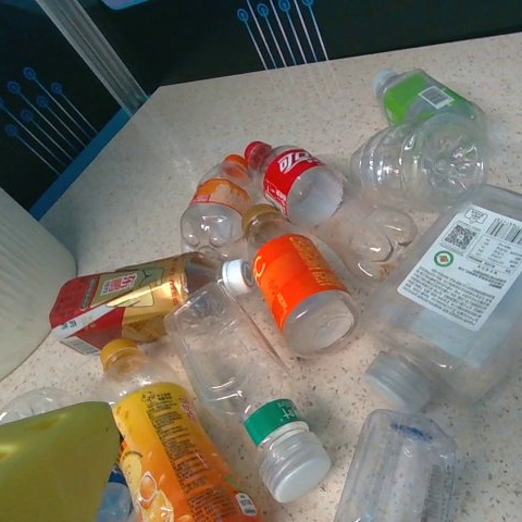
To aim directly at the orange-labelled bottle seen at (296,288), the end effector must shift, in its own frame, down.
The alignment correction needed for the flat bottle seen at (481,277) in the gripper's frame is 9.8 cm right and 5.1 cm down.
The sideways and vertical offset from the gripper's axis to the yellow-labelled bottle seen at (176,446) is 9.0 cm left and 14.4 cm down.
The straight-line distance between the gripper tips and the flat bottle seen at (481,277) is 19.8 cm.
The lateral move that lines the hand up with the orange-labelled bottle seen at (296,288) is 1.8 cm left.
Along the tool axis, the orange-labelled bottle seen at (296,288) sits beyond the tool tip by 19.0 cm.
